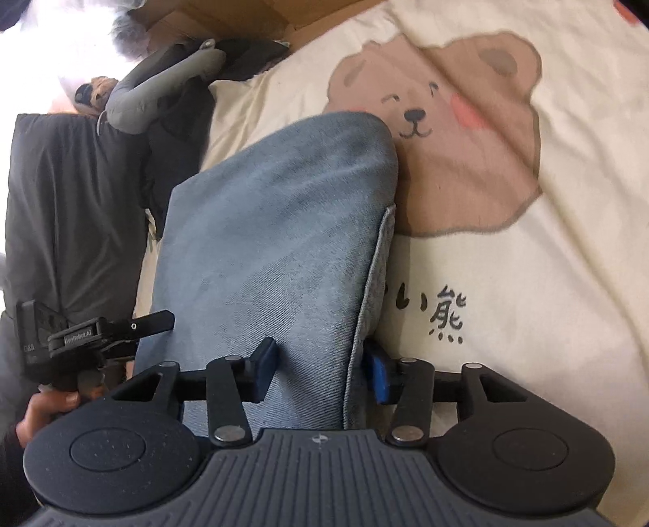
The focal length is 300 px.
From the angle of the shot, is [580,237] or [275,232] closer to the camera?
[580,237]

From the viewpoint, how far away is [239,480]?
42mm

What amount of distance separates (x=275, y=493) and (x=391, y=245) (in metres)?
0.134

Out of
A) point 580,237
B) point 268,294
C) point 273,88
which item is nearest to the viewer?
point 580,237

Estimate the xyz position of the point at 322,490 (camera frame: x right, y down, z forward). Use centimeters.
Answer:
(0.0, 3.6, 4.1)

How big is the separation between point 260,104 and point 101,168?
1.292 feet

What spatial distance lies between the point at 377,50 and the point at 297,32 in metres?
0.335

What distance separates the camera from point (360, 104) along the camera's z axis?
200 mm

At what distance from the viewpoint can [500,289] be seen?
11.0 centimetres

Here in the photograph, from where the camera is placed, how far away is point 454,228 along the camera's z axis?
130 millimetres

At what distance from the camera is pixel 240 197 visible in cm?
19.9

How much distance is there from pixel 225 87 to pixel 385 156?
34.8 centimetres

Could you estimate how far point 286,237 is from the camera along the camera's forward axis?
15.2cm

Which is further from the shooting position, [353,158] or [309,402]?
[353,158]

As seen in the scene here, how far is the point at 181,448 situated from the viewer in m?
0.047

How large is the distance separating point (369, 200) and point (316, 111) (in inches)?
6.08

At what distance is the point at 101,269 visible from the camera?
1.710ft

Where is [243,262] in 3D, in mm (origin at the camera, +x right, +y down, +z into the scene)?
(-48, -8, 177)

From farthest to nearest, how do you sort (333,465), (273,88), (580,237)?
1. (273,88)
2. (580,237)
3. (333,465)

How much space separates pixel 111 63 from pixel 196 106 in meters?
0.403

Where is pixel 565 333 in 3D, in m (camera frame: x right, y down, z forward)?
(0.092, 0.022, 0.085)

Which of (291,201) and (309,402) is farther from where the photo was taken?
(291,201)

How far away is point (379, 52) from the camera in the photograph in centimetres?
19.8
